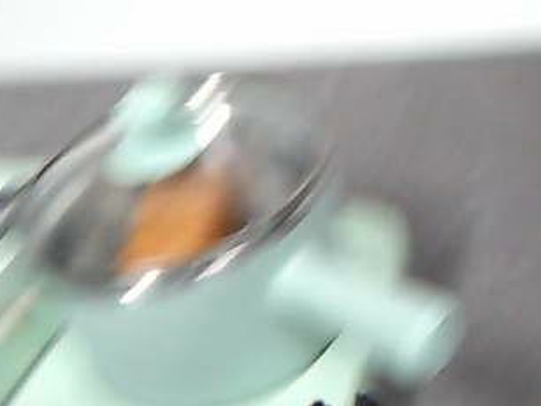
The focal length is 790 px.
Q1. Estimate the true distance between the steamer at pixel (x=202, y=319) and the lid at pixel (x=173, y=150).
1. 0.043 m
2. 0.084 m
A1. 2

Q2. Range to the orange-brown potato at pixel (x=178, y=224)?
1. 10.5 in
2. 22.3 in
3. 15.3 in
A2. 3

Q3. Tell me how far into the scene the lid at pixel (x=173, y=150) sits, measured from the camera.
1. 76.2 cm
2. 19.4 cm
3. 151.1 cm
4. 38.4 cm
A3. 4

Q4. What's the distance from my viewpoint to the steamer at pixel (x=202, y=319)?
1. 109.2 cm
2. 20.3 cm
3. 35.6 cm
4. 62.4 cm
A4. 3

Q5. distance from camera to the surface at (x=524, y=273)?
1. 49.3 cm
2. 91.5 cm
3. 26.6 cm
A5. 1

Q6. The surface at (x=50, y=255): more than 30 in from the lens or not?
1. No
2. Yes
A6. 1

